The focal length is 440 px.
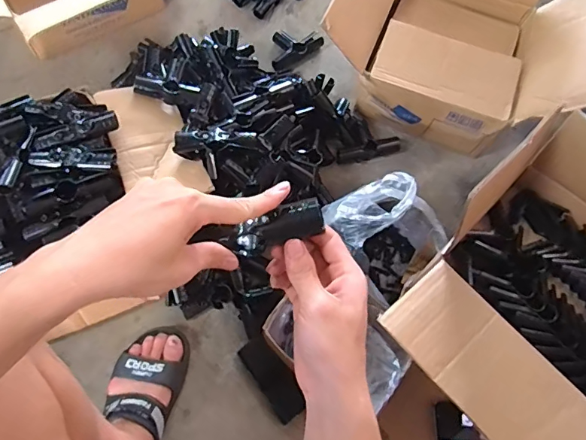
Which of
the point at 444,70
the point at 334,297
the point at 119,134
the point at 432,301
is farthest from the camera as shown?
the point at 444,70

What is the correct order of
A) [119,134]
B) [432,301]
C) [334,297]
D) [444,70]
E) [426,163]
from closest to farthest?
1. [334,297]
2. [432,301]
3. [119,134]
4. [444,70]
5. [426,163]

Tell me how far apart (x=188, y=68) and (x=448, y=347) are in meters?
0.658

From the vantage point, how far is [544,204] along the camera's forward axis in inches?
31.99

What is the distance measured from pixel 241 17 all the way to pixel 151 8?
0.691 ft

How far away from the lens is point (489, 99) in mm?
840

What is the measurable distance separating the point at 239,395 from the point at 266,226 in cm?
48.4

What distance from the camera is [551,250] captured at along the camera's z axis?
740 mm

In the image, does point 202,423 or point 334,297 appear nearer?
point 334,297

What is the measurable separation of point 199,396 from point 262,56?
0.710 meters

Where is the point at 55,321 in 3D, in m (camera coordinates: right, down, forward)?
(-0.156, 0.065, 0.287)

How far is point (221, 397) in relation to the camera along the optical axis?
755 millimetres

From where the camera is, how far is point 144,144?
732 mm

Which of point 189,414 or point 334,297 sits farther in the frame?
point 189,414

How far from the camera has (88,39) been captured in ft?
2.993

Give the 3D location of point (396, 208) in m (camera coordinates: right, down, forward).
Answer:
(0.170, -0.022, 0.742)

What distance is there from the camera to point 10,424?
1.144ft

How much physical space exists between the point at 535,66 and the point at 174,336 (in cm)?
83.8

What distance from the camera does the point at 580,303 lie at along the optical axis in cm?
72.5

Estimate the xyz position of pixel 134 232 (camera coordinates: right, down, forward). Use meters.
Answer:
(-0.109, 0.008, 0.299)

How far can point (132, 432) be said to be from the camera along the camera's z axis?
0.646 metres

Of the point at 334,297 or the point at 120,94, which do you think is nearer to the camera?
the point at 334,297

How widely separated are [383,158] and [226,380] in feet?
1.688
